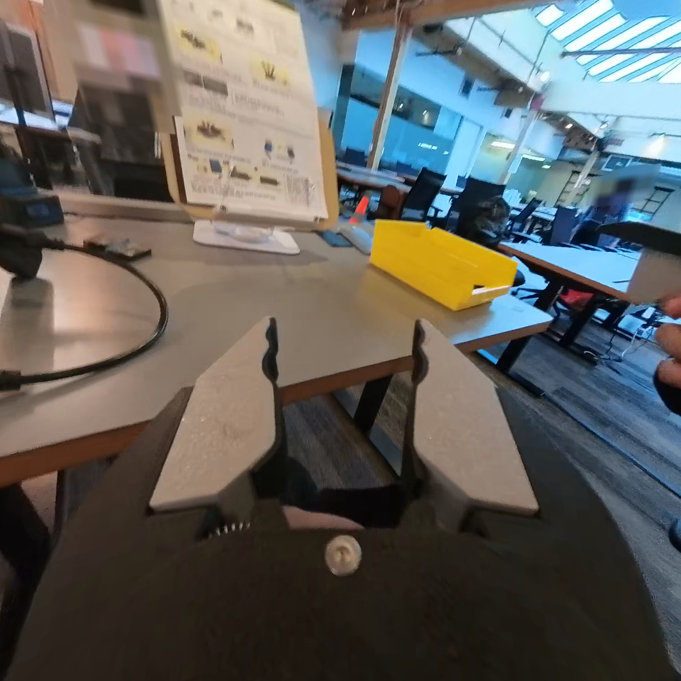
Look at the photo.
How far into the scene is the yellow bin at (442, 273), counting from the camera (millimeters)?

approx. 614mm

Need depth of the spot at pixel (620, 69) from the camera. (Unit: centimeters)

approx. 485.0cm

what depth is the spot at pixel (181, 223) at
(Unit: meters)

approx. 0.708m

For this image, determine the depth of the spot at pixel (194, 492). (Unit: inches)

approx. 2.5in

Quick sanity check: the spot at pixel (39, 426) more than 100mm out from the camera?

yep

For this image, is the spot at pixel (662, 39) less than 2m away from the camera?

nope

